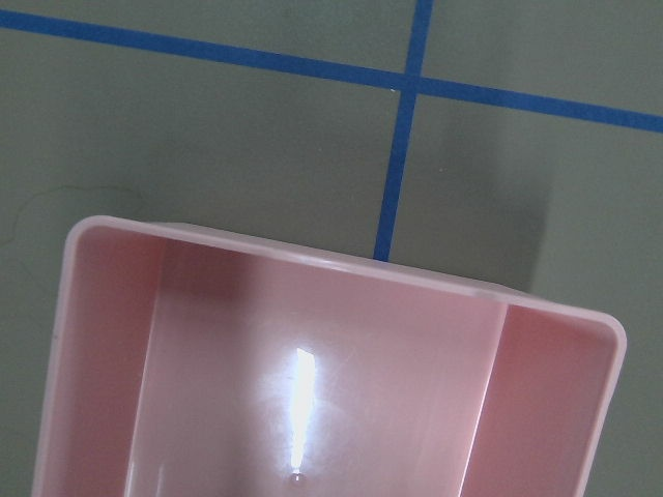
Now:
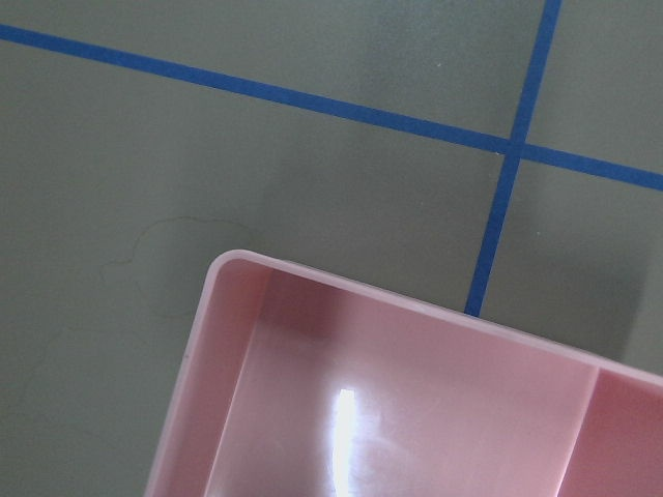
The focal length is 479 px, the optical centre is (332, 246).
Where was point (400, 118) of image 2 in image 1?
[288, 59]
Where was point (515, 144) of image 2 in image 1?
[410, 78]
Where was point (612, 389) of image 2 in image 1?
[521, 321]
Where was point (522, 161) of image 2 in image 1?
[419, 95]
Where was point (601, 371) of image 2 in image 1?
[510, 306]
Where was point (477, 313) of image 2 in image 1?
[386, 257]
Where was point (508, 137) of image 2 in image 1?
[402, 71]
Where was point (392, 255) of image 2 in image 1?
[294, 207]
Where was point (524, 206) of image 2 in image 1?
[425, 143]
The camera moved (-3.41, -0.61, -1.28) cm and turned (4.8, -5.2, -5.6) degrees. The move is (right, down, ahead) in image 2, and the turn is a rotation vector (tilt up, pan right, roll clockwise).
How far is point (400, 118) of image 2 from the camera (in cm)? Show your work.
Same point in image 1: (288, 59)
Lens distortion: small
With the camera's turn undone = (288, 59) rotated by (-4.8, 5.2, 5.6) degrees = (348, 103)
Parallax in x = 348 - 400 = -52 px
Pixels from centre = 348 - 332 = 16 px
Depth = (focal length × move right - pixels from centre × move ahead) / parallax = (479 × (-3.41) - 16 × (-1.28)) / (-52) = (-1633.39 - (-20.48)) / (-52) = -1612.91 / (-52) = 31.0 cm
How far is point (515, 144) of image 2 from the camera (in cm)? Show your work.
Same point in image 1: (410, 78)
Lens distortion: small
With the camera's turn undone = (410, 78) rotated by (-4.8, 5.2, 5.6) degrees = (467, 129)
Parallax in x = 467 - 515 = -48 px
Pixels from centre = 467 - 332 = 135 px
Depth = (focal length × move right - pixels from centre × move ahead) / parallax = (479 × (-3.41) - 135 × (-1.28)) / (-48) = (-1633.39 - (-172.8)) / (-48) = -1460.59 / (-48) = 30.4 cm
